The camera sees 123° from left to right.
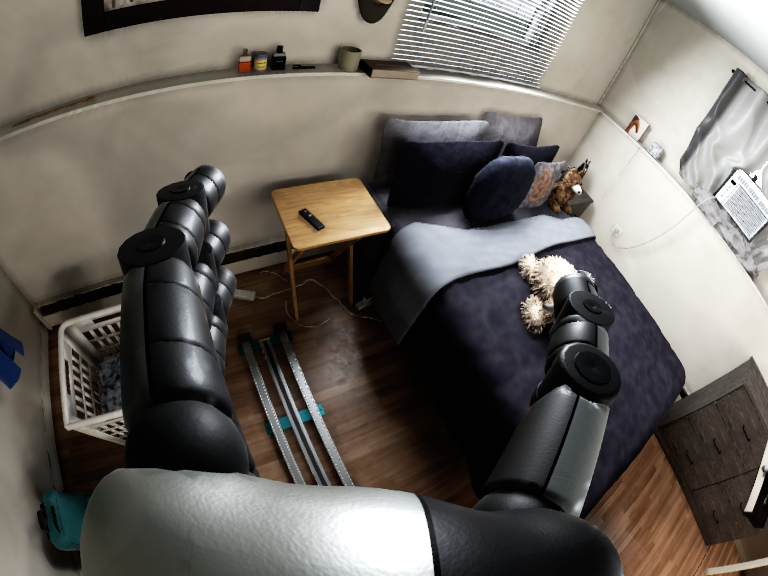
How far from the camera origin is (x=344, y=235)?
1455mm

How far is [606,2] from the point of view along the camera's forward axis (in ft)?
4.74

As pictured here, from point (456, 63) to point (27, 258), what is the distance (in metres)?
2.36

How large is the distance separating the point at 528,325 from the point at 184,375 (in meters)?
1.57

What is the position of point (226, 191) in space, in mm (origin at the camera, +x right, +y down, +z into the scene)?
(-736, -451, 1516)

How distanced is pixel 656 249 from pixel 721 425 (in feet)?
4.68

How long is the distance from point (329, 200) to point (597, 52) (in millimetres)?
2198

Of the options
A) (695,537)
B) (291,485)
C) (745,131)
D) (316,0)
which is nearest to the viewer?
(291,485)

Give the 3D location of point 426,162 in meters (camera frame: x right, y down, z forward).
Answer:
(0.191, -0.564, 1.529)

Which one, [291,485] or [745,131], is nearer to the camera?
[291,485]

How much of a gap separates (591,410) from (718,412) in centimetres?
273.3

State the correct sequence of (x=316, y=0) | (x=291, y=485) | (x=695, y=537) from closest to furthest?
(x=291, y=485) < (x=316, y=0) < (x=695, y=537)

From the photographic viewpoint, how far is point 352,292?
6.563ft

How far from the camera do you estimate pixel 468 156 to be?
5.315 ft

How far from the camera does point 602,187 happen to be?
2514 mm

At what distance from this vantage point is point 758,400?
4.218 feet

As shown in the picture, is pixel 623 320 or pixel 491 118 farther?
pixel 491 118

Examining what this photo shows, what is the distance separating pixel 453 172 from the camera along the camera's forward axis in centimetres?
162.1

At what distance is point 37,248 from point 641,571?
12.814 ft

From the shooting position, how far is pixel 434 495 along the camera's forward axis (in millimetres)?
1533

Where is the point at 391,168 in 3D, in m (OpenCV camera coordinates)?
(0.037, -0.589, 1.693)

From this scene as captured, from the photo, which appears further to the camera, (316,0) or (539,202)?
(539,202)

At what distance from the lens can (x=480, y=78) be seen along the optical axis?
1.69 meters
